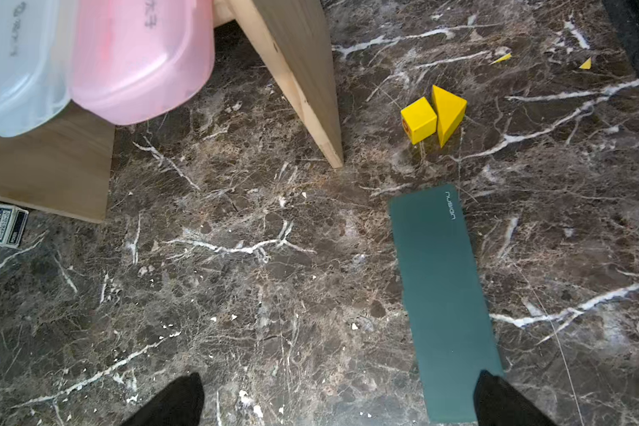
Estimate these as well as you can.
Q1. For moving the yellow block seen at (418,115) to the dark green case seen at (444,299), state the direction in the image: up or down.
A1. down

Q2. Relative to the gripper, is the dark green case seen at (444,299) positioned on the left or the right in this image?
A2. right

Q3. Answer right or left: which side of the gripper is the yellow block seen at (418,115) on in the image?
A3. right

